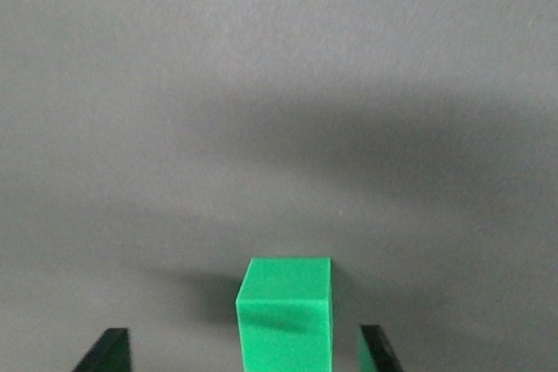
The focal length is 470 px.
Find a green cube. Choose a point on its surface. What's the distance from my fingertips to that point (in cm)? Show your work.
Where the fingertips would meet: at (245, 364), depth ≈ 16.4 cm
Green cube: at (284, 299), depth ≈ 17.4 cm
Ahead = object depth - fingertip depth = 17.4 - 16.4 = 1.0 cm
Right of the fingertips ≈ 1.4 cm
Down from the fingertips ≈ -2.1 cm
Straight-line distance = sqrt(ahead^2 + right^2 + down^2) = sqrt(1.0^2 + 1.4^2 + (-2.1)^2) = 2.7 cm
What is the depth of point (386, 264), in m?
0.198
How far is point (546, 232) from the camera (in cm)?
18.5
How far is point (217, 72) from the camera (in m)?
0.183
